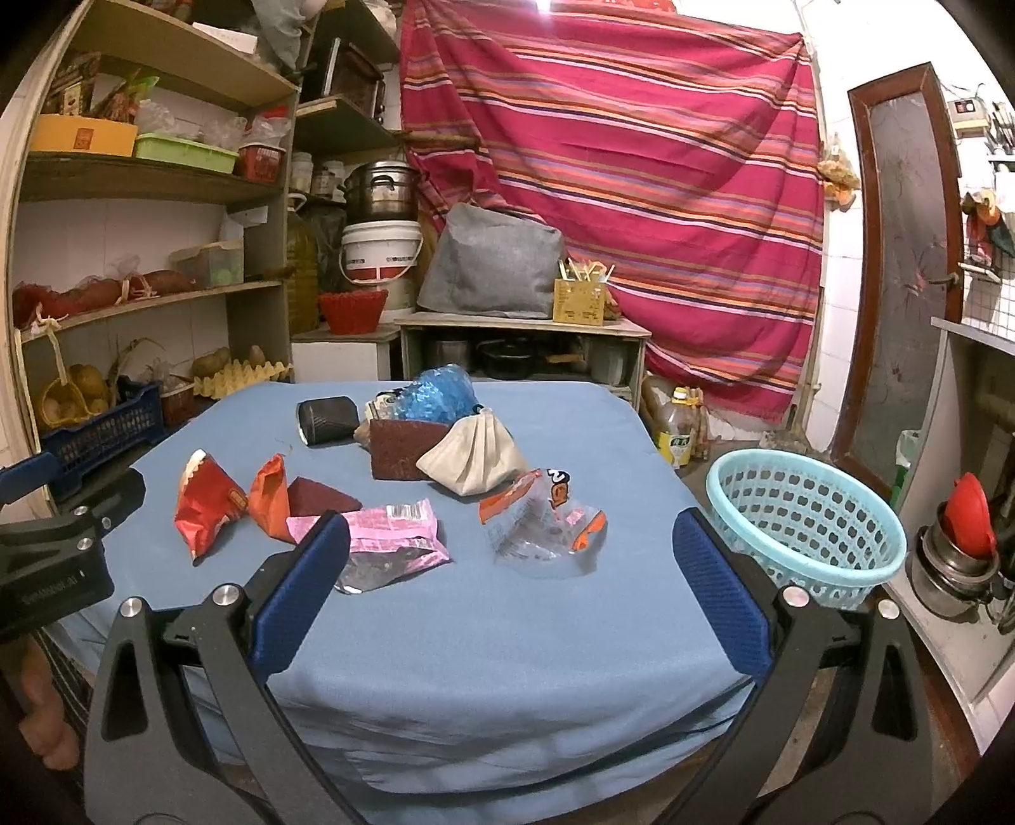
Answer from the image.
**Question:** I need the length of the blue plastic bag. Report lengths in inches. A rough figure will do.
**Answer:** I'd guess 4 inches.

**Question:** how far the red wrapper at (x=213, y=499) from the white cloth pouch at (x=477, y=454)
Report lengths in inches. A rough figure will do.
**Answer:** Best guess: 10 inches.

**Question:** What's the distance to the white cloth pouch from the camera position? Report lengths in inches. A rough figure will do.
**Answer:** Depth: 15 inches.

